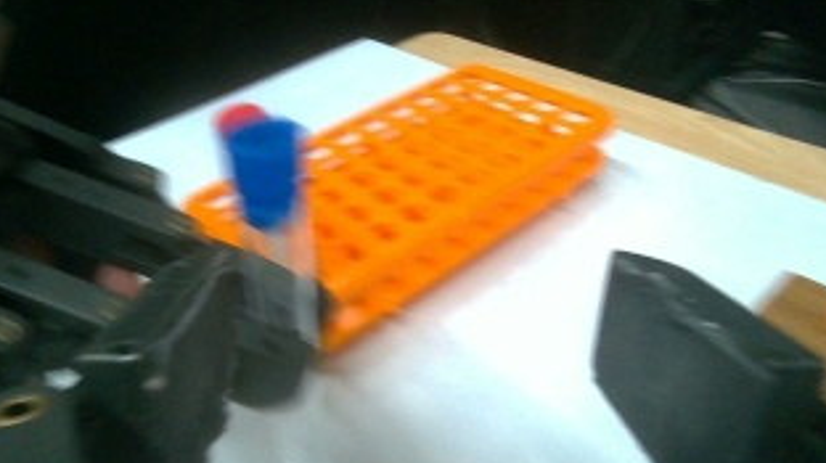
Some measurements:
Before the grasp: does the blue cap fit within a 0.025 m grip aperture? yes
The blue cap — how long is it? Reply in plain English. The maximum extent of the blue cap is roughly 0.020 m.
